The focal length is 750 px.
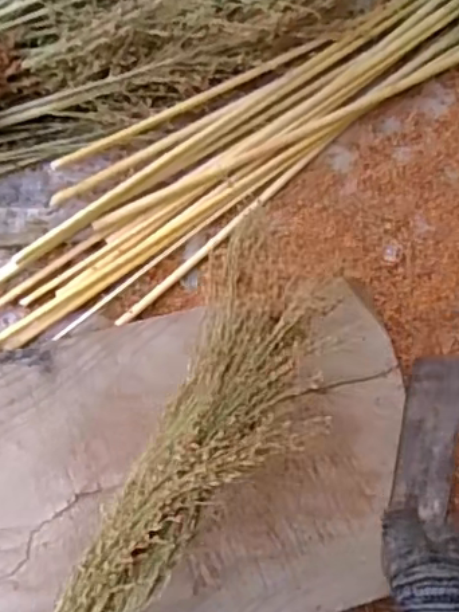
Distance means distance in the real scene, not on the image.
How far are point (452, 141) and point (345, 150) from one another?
0.389ft

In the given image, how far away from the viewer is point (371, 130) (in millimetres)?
794

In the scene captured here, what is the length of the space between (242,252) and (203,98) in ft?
0.504

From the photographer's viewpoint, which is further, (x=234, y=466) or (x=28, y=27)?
(x=28, y=27)

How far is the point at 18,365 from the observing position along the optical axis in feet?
2.197

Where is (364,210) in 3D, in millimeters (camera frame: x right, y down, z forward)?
(140, -97, 775)

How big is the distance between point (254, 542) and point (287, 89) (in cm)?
44.2

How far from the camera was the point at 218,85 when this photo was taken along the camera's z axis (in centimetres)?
75.3

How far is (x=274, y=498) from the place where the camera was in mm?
672

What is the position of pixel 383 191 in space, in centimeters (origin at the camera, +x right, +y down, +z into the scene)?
(16.1, -11.7, 78.2)

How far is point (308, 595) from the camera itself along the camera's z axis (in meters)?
0.654

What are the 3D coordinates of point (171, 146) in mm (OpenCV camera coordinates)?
(-55, -152, 747)

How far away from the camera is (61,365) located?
67.5 centimetres

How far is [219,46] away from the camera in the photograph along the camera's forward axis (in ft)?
2.408

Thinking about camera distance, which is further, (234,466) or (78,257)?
(78,257)

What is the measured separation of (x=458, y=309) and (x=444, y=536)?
0.277m

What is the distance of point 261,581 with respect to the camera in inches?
25.67

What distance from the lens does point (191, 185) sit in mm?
752

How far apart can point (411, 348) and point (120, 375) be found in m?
0.284
